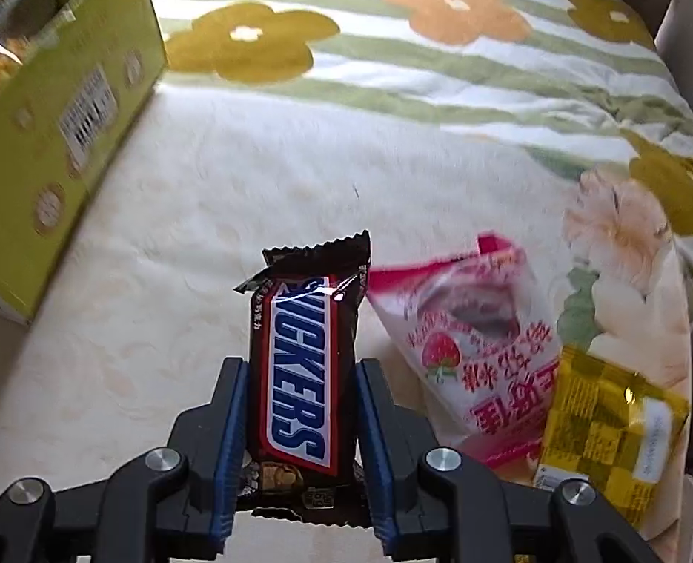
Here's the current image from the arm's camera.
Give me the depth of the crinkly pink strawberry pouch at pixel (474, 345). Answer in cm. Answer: Somewhere near 21.1 centimeters.
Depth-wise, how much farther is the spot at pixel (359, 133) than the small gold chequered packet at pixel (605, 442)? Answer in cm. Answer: Close to 13.7 centimeters.
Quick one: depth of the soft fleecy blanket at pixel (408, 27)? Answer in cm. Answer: Looks like 69.6 centimeters.
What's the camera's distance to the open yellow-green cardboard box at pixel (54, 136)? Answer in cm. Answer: Somewhere near 20.9 centimeters.
